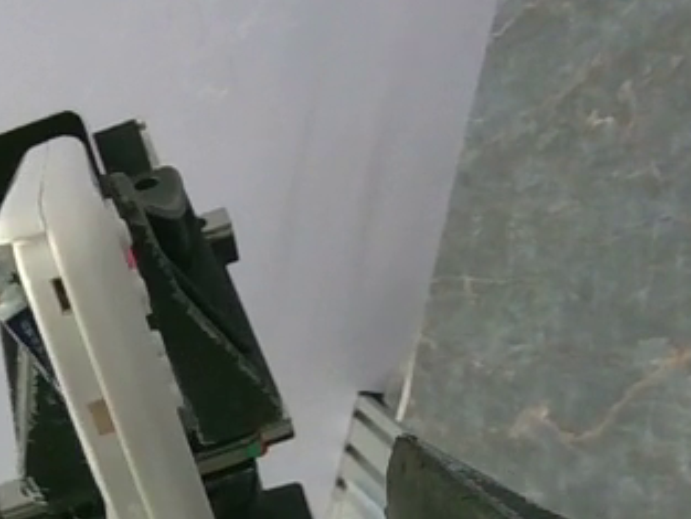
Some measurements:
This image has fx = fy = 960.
The range from the camera to the surface at 438,186 is 76 cm.
From where the picture was taken, the surface at 614,162 is about 56 cm away.
The real-world distance between the surface at 508,16 and the surface at 171,380 is approximately 58 cm.
As the crow flies, the surface at 80,47 to the surface at 687,482 is 44 cm.
In camera coordinates, the surface at 508,16 has a depth of 66 cm.
Measured point to point, the surface at 438,186 and the surface at 614,162 are 21 cm apart.
